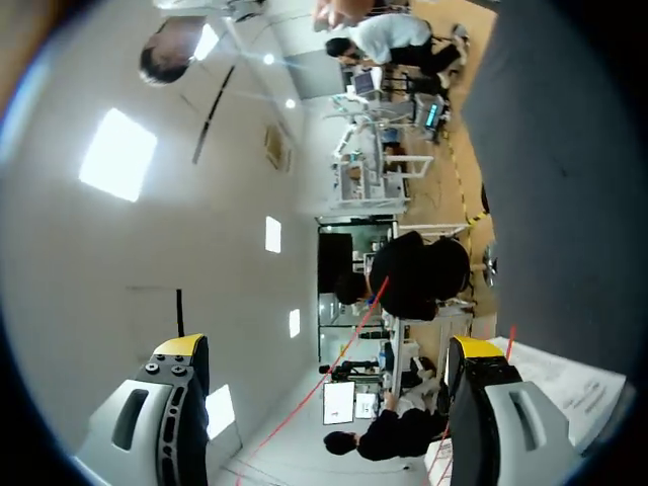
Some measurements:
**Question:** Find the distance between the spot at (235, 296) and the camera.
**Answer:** About 2.565 m from the camera.

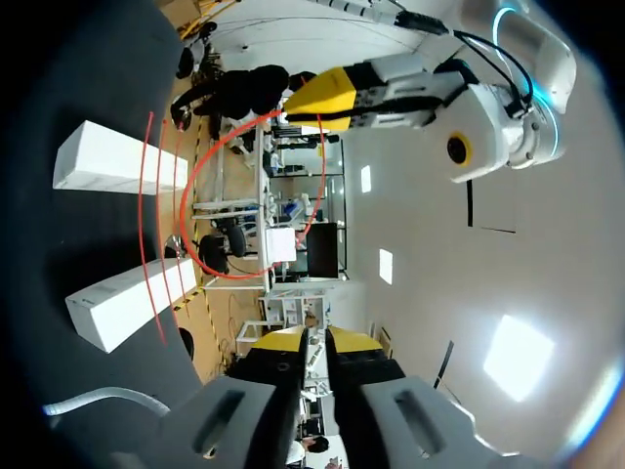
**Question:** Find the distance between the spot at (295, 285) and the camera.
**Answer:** About 4.974 m from the camera.

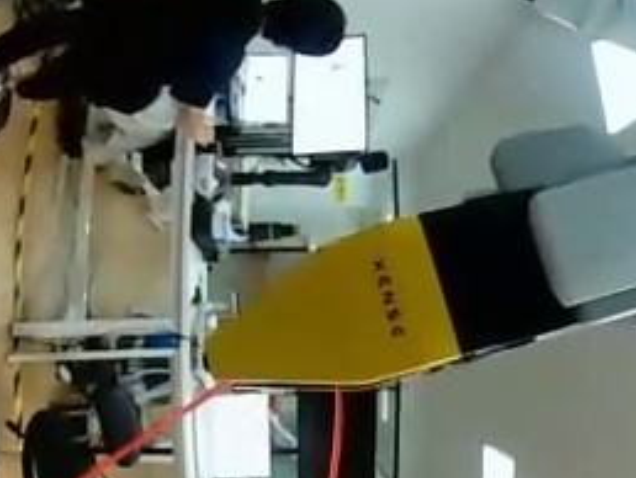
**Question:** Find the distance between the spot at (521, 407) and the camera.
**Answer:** About 3.164 m from the camera.

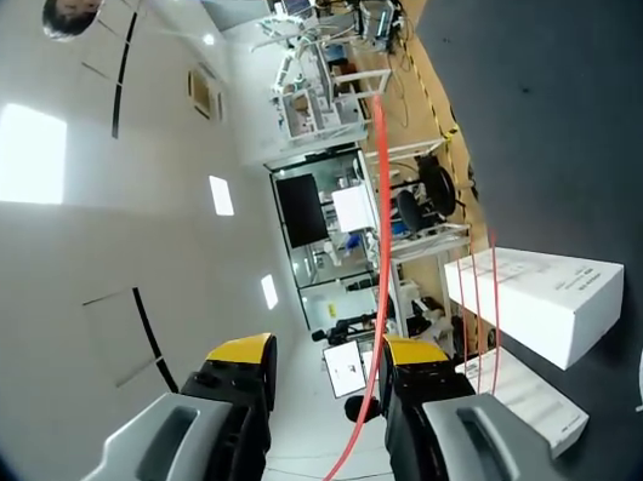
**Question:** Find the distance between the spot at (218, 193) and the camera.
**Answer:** About 3.586 m from the camera.

